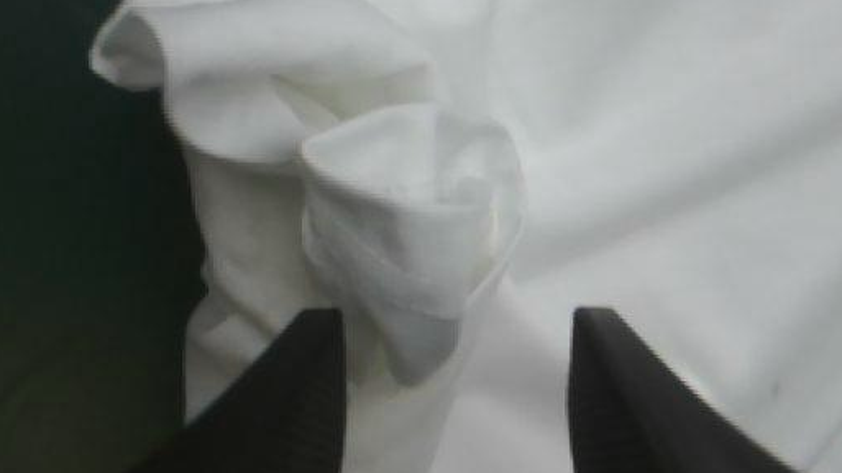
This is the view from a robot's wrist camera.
Query: Could you estimate how far the sleeve at column 414, row 192 is from the fingertips of the gripper (cm)? Round it.
Result: 3
